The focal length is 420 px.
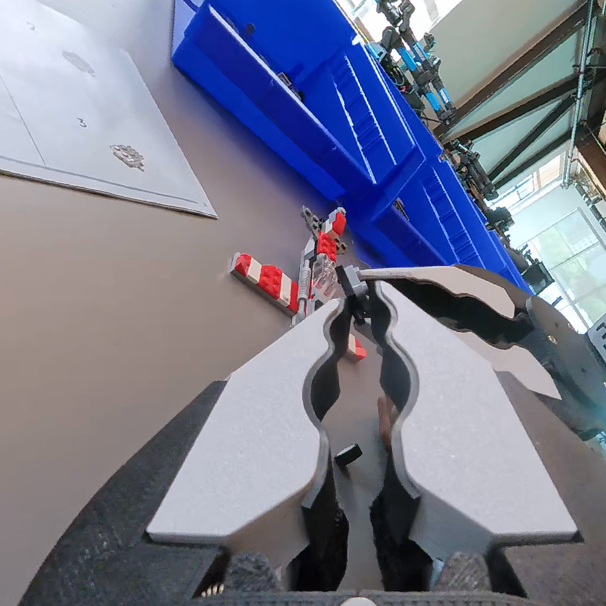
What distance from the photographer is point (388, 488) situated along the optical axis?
0.254 feet

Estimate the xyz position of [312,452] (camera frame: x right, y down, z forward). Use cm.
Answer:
(0.2, 2.8, 7.6)

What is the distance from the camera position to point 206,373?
192mm

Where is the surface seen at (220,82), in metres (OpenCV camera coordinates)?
(-0.060, -0.167, 0.358)

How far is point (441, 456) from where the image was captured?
0.234ft

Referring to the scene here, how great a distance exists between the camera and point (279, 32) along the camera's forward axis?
0.581 metres

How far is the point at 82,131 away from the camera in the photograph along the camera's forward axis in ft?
0.740

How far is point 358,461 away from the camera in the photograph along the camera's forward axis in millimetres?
236

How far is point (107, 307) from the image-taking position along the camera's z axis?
17.6 centimetres

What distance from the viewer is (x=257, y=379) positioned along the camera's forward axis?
96mm

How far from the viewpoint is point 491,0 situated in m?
4.063

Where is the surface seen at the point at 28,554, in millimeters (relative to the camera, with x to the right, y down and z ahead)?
(-69, 65, 112)
